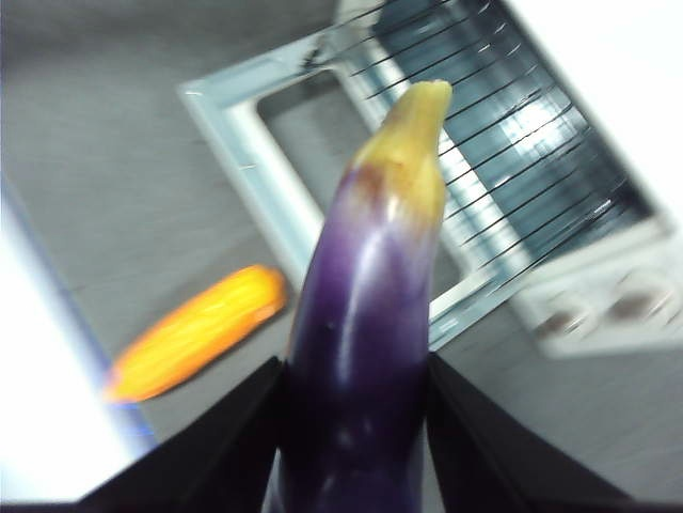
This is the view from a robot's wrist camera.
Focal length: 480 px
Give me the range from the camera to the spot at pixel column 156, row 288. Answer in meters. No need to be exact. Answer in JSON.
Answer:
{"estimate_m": 0.39}
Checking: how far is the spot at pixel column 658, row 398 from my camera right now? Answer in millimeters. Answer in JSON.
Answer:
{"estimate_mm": 458}
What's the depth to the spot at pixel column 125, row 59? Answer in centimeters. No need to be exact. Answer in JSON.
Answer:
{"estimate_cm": 44}
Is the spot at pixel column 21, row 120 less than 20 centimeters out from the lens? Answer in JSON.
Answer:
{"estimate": false}
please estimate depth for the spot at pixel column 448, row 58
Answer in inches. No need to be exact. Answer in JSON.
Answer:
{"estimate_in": 18}
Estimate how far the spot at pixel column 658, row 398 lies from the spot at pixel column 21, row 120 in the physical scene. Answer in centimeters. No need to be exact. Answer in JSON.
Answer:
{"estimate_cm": 62}
